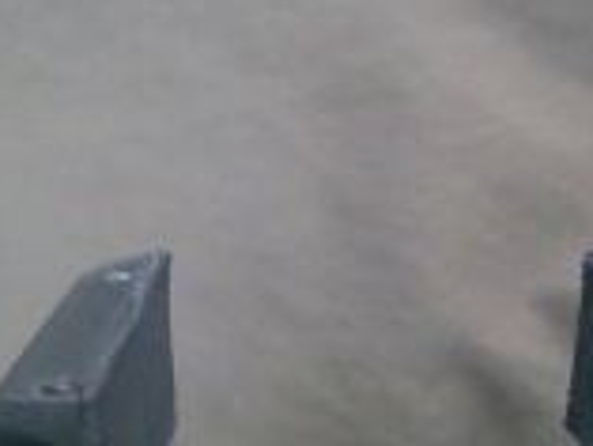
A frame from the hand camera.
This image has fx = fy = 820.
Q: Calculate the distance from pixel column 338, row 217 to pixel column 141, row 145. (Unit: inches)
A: 1.7 inches
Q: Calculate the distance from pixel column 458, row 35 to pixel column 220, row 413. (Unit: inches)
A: 3.5 inches
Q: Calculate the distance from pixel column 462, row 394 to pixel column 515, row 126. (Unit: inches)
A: 2.1 inches
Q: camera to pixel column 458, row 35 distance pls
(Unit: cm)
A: 16.5 centimetres
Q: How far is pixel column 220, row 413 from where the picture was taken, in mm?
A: 127 millimetres
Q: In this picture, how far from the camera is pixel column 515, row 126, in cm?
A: 15.1 centimetres
